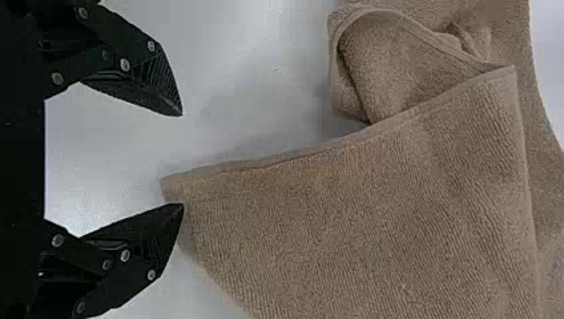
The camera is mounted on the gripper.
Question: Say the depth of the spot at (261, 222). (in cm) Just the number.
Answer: 20.3

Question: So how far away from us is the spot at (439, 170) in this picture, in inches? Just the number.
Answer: 8.4

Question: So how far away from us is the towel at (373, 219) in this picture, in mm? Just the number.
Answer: 211

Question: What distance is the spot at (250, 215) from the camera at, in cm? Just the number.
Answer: 20.3

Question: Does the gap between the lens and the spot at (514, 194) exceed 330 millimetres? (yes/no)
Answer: no

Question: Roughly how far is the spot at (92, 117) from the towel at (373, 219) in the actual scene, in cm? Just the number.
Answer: 21.8

